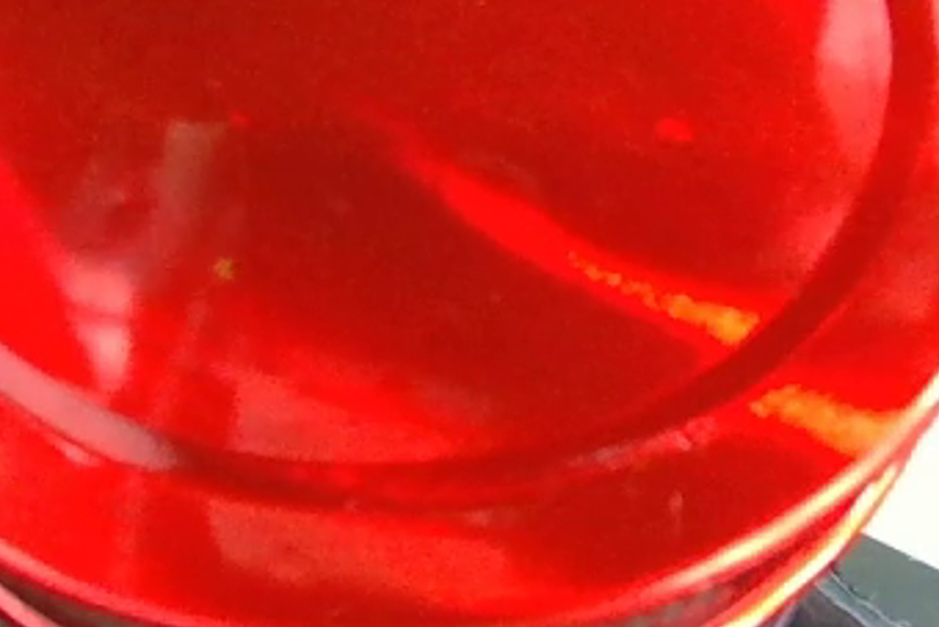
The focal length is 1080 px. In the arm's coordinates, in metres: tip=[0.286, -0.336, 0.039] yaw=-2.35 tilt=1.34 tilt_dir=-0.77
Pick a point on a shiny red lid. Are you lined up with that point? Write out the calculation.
Shiny red lid: pixel (390, 125)
Where the gripper would land, going straight down: (385, 458)
Error right in the image ≈ 0.007 m
Error up in the image ≈ -0.017 m (measured in the arm's xy plane; from this camera angle, the point appears above the landing spot)
Image right, in the arm's axes = (cos(yaw), sin(yaw)) = (cos(-2.35), sin(-2.35)) = (-0.703, -0.711)
Image up, in the arm's axes = (-sin(yaw), cos(yaw)) = (0.711, -0.703)
Move = error right × image right + error up × image up = 0.007 × (-0.703, -0.711) + (-0.017) × (0.711, -0.703) = (-0.017, 0.007) m
Target = tip + move = (0.286, -0.336) + (-0.017, 0.007) = (0.269, -0.329) m
Length of the move = √((-0.017)² + 0.007²) = 0.018 m
Lined up (within 0.02 m)? 0.018 < 0.02, so yes
